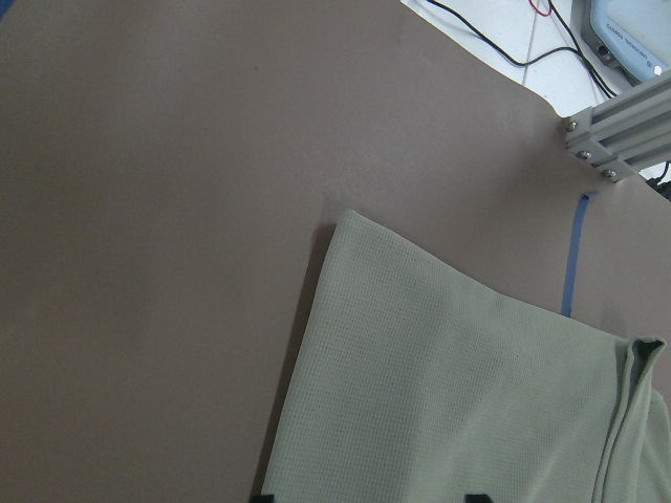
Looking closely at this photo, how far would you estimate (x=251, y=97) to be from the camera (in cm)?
28.2

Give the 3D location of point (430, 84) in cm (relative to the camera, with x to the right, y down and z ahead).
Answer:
(6.8, -12.2, 35.0)

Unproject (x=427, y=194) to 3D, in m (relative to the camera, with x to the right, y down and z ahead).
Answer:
(0.061, -0.040, 0.327)

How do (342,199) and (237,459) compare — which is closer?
(237,459)

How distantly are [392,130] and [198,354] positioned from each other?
0.190 metres

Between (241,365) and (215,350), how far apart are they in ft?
0.051

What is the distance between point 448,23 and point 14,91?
44.2 cm

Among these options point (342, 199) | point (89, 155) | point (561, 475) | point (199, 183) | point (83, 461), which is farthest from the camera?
point (561, 475)

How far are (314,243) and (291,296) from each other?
1.33 inches

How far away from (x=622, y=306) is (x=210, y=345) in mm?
337

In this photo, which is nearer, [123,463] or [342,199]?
[123,463]

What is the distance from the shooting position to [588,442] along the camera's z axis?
35.0 cm

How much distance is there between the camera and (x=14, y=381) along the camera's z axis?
203 mm

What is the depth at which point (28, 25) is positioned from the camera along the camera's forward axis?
234 millimetres

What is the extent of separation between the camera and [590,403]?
0.359 meters

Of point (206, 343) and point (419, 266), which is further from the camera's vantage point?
point (419, 266)

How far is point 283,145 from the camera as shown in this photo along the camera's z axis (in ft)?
0.935

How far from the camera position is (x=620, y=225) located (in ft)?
1.378

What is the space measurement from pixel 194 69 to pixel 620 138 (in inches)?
12.54

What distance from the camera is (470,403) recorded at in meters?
0.308

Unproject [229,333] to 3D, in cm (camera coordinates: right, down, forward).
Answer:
(-5.4, 4.0, 24.8)

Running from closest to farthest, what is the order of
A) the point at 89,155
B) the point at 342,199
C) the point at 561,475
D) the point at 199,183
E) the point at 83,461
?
the point at 83,461 → the point at 89,155 → the point at 199,183 → the point at 342,199 → the point at 561,475

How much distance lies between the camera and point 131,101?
24.9cm
